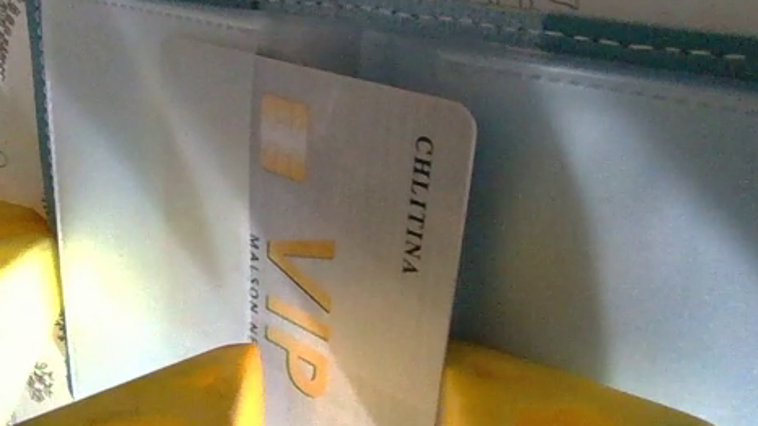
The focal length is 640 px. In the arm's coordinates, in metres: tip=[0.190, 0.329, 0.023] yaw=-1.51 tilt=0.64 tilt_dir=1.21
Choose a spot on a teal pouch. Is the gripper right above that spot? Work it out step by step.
Teal pouch: at (659, 39)
Where the gripper would land: (346, 374)
Gap right in the image ~ 0.037 m
Gap up in the image ~ 0.049 m
Image right, in the arm's axes = (cos(yaw), sin(yaw)) = (cos(-1.51), sin(-1.51)) = (0.061, -0.998)
Image up, in the arm's axes = (-sin(yaw), cos(yaw)) = (0.998, 0.061)
Move = gap right * image right + gap up * image up = 0.037 * (0.061, -0.998) + 0.049 * (0.998, 0.061) = (0.051, -0.034) m
New position = tip + move = (0.190, 0.329) + (0.051, -0.034) = (0.241, 0.295) m
Length of the move = sqrt(0.051**2 + (-0.034)**2) = 0.061 m
Lined up (within 0.02 m)? 0.061 >= 0.02, so no
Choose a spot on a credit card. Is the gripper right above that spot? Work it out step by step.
Credit card: at (366, 230)
Where the gripper would land: (346, 374)
Gap right in the image ~ 0.007 m
Gap up in the image ~ 0.025 m
Image right, in the arm's axes = (cos(yaw), sin(yaw)) = (cos(-1.51), sin(-1.51)) = (0.061, -0.998)
Image up, in the arm's axes = (-sin(yaw), cos(yaw)) = (0.998, 0.061)
Move = gap right * image right + gap up * image up = 0.007 * (0.061, -0.998) + 0.025 * (0.998, 0.061) = (0.025, -0.005) m
New position = tip + move = (0.190, 0.329) + (0.025, -0.005) = (0.215, 0.324) m
Length of the move = sqrt(0.025**2 + (-0.005)**2) = 0.025 m
Lined up (within 0.02 m)? 0.025 >= 0.02, so no
